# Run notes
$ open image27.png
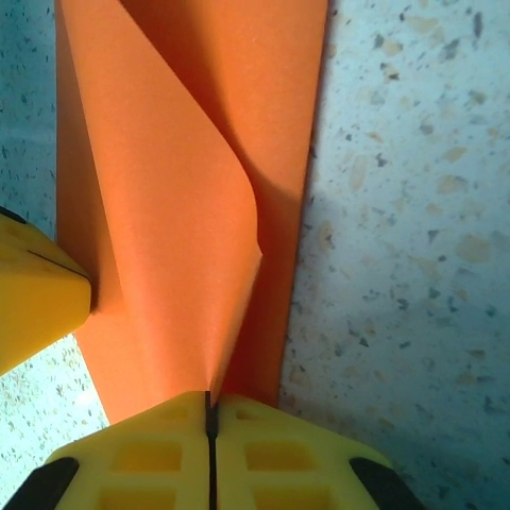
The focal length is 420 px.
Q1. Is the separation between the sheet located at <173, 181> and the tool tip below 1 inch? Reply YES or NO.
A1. NO

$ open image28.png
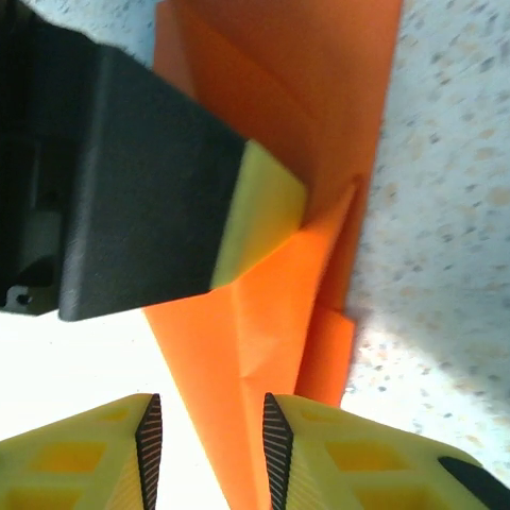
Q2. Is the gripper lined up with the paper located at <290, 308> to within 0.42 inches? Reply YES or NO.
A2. NO

